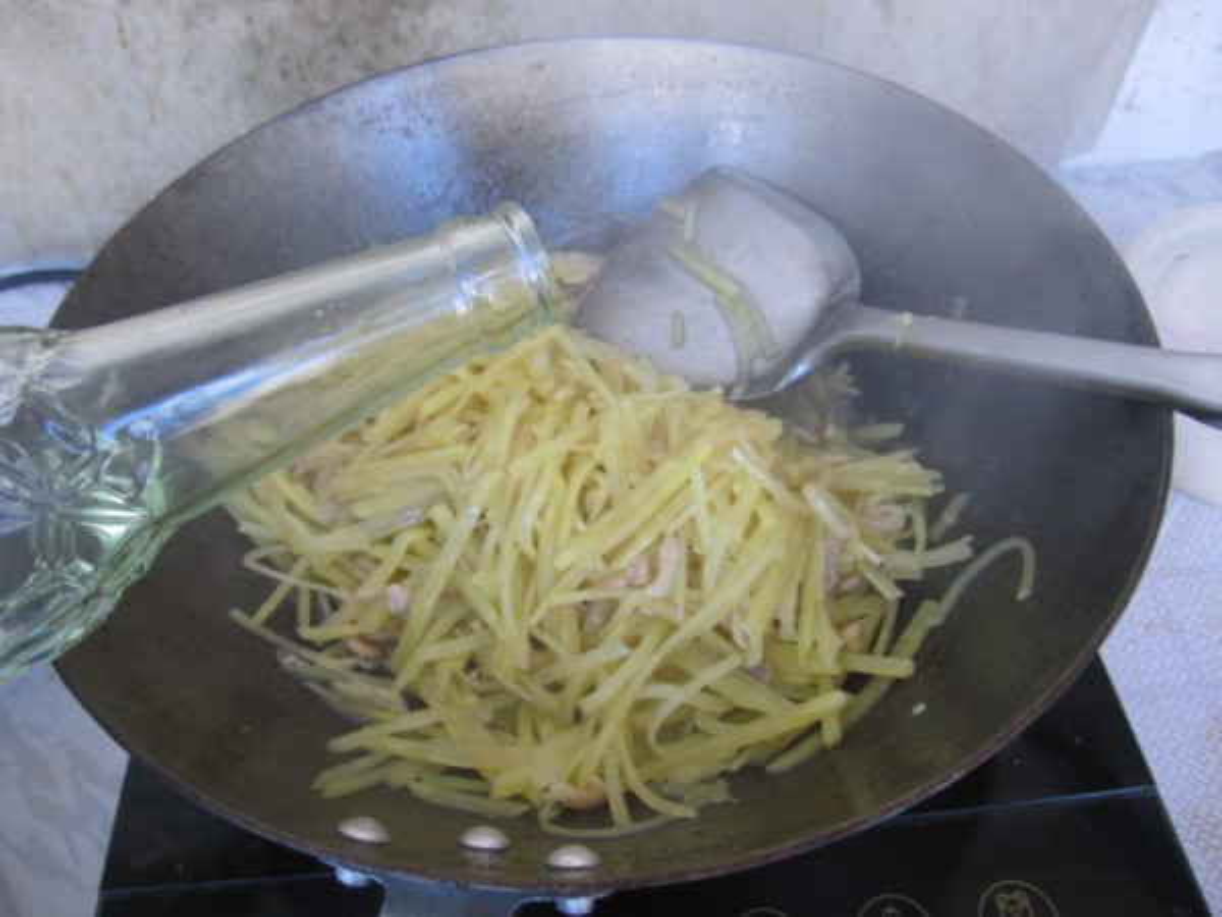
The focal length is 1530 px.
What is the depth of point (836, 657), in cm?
36.0
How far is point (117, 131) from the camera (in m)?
0.446
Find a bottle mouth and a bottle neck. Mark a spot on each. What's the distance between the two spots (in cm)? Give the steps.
Bottle mouth: at (532, 259), depth ≈ 32.9 cm
Bottle neck: at (300, 355), depth ≈ 30.5 cm
Difference across the image ≈ 5.0 cm
Depth difference = 32.9 − 30.5 = 2.4 cm
Distance = √(difference across the image² + depth difference²) = √(5.0² + 2.4²) = 5.5 cm
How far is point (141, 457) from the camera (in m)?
0.300
